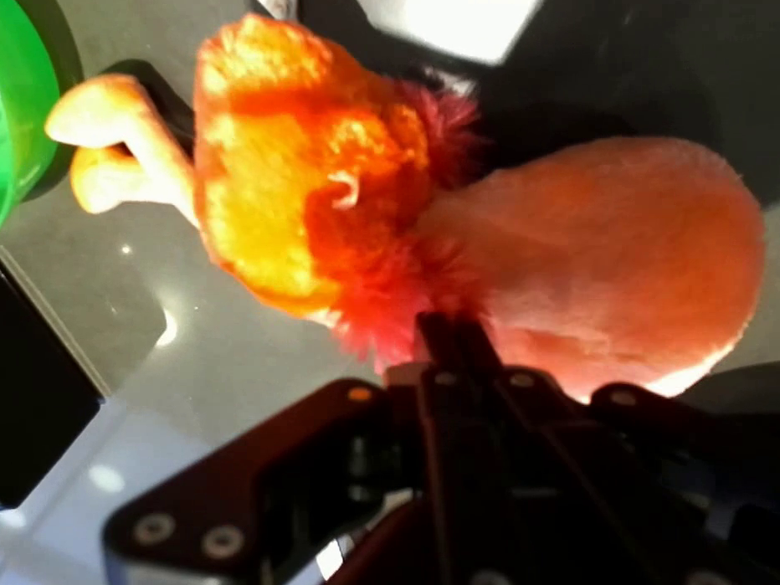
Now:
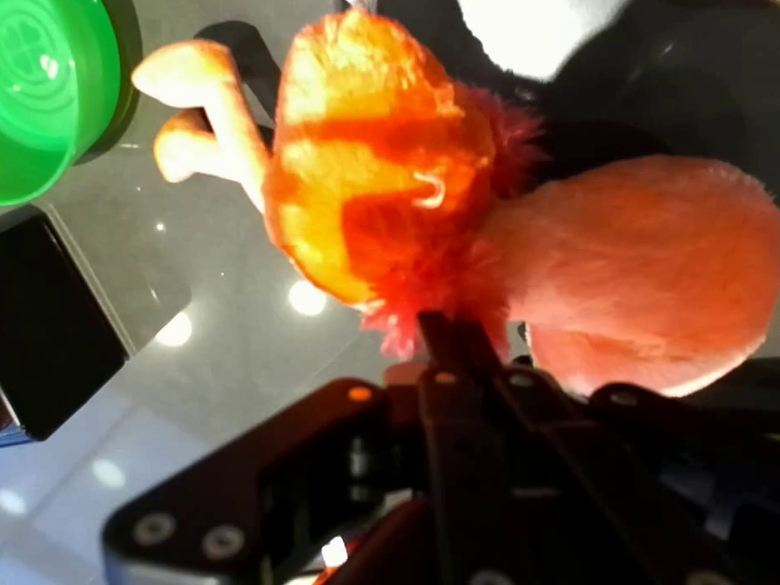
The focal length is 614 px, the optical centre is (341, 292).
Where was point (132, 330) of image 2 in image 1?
[105, 373]
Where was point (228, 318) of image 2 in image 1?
[206, 351]
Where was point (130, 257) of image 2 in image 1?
[94, 294]
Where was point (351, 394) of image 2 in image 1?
on the gripper
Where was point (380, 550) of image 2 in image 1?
on the gripper
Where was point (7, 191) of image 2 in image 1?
out of view
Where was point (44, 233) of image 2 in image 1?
out of view
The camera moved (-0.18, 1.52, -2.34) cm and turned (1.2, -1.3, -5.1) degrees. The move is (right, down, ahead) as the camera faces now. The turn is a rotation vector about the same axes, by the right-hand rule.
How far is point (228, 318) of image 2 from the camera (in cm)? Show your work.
Match in image 1: (206, 351)
Lens distortion: small
Without the rotation = (206, 351) rotated by (-1.2, 1.3, 5.1) degrees = (215, 352)
Disparity in y = 352 − 318 = 34 px
Pixels from centre = 352 − 292 = 60 px
Depth = (focal length × move down − pixels from centre × move ahead) ÷ disparity = (614 × 1.52 − 60 × (-2.34)) ÷ 34 = (933.28 − (-140.4)) ÷ 34 = 1073.68 ÷ 34 = 31.6 cm
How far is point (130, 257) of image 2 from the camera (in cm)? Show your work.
Match in image 1: (94, 294)
Lens distortion: small
Without the rotation = (94, 294) rotated by (-1.2, 1.3, 5.1) degrees = (110, 286)
Disparity in y = 286 − 257 = 29 px
Pixels from centre = 286 − 292 = -6 px
Depth = (focal length × move down − pixels from centre × move ahead) ÷ disparity = (614 × 1.52 − (-6) × (-2.34)) ÷ 29 = (933.28 − 14.04) ÷ 29 = 919.24 ÷ 29 = 31.7 cm
